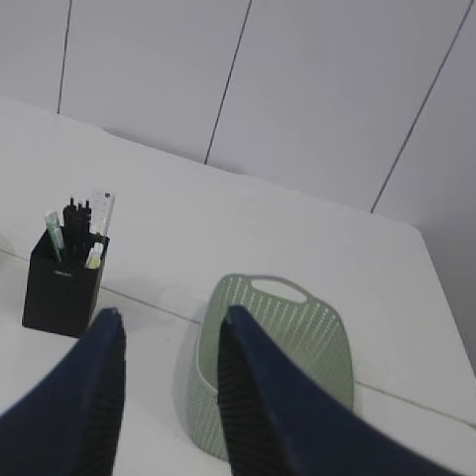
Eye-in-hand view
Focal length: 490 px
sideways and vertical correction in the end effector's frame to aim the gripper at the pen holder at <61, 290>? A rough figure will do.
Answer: left: 4 inches; down: 9 inches
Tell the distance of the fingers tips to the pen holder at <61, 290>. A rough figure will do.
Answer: 17 inches
